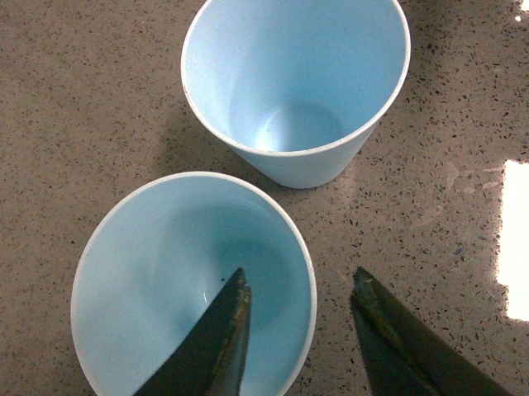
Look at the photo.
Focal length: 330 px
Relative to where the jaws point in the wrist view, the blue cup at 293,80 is 0.038 m up.
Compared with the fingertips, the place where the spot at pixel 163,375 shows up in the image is lower.
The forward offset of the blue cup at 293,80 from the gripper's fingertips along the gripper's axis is 0.107 m.
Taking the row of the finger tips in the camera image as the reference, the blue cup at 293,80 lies above it.
